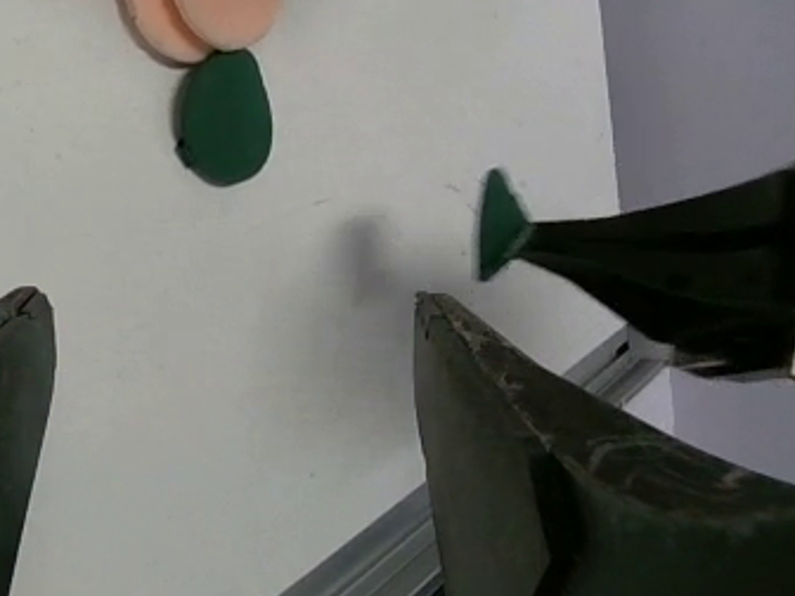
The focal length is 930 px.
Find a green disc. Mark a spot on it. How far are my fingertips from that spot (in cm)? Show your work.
Where the fingertips would meet: pixel (230, 312), depth ≈ 14.9 cm
Green disc: pixel (221, 105), depth ≈ 35.4 cm
Ahead = object depth − fingertip depth = 35.4 − 14.9 = 20.5 cm
Right of the fingertips ≈ -1.1 cm
Down from the fingertips ≈ -5.6 cm
Distance = √(ahead² + right² + down²) = √(20.5² + (-1.1)² + (-5.6)²) = 21.3 cm
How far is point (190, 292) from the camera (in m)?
0.35
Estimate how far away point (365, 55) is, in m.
0.44
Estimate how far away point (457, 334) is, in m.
0.12
